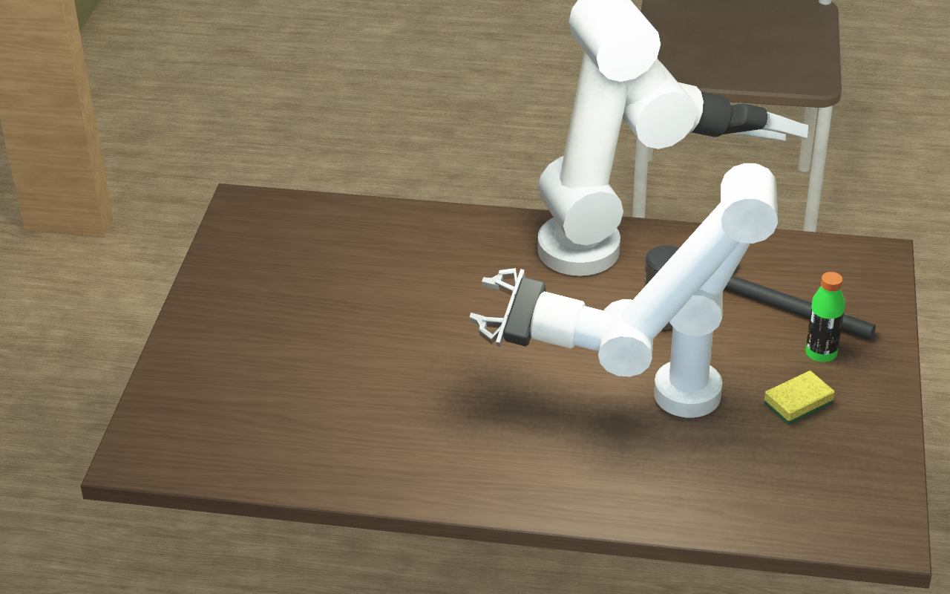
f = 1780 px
Query: Along the viewing direction, how far away is the spot at 352,532?
(a) 11.64m
(b) 21.55m
(c) 3.40m
(d) 6.29m
Result: (c)
Query: Compute the norm of the vector from the spot at 735,257 to the sponge at pixel 798,397.
(a) 0.28m
(b) 0.16m
Result: (a)
Query: Is the spot at 873,219 less than 10m from the camera?
(a) No
(b) Yes
Result: (b)
Query: What's the z-distance of the bottle at pixel 826,319 from the camera?
(a) 2.63m
(b) 11.36m
(c) 5.47m
Result: (a)
Query: what is distance of the sponge at pixel 798,397 to the camera
(a) 7.01m
(b) 4.26m
(c) 2.59m
Result: (c)
Query: camera to the spot at 735,257 distance pls
(a) 1.10m
(b) 2.42m
(c) 0.23m
(d) 0.50m
Result: (b)
Query: Need depth of the spot at 713,382 from the camera.
(a) 0.60m
(b) 0.29m
(c) 1.25m
(d) 2.60m
Result: (d)
Query: How far from the camera would you say the spot at 738,46 is?
(a) 6.92m
(b) 3.87m
(c) 1.21m
(d) 2.16m
Result: (b)
